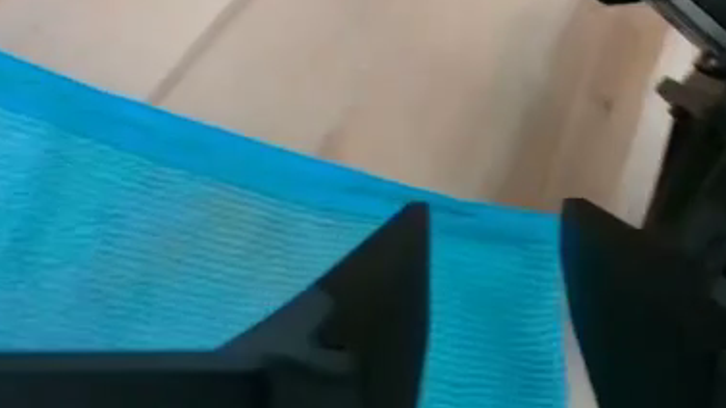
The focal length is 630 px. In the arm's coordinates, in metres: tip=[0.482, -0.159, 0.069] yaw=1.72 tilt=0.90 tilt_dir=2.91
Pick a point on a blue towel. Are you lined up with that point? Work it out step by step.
Blue towel: at (47, 218)
Going straight down, the gripper lands at: (367, 296)
Offset right in the picture ≈ -0.077 m
Offset up in the picture ≈ 0.012 m
Picture right, in the arm's axes = (cos(yaw), sin(yaw)) = (cos(1.72), sin(1.72)) = (-0.149, 0.989)
Picture up, in the arm's axes = (-sin(yaw), cos(yaw)) = (-0.989, -0.149)
Move = offset right × picture right + offset up × picture up = -0.077 × (-0.149, 0.989) + 0.012 × (-0.989, -0.149) = (0.000, -0.078) m
Goal = tip + move = (0.482, -0.159) + (0.000, -0.078) = (0.482, -0.237) m
Distance to move = √(0.000² + (-0.078)²) = 0.078 m
Lined up (within 0.02 m)? 0.078 ≥ 0.02, so no
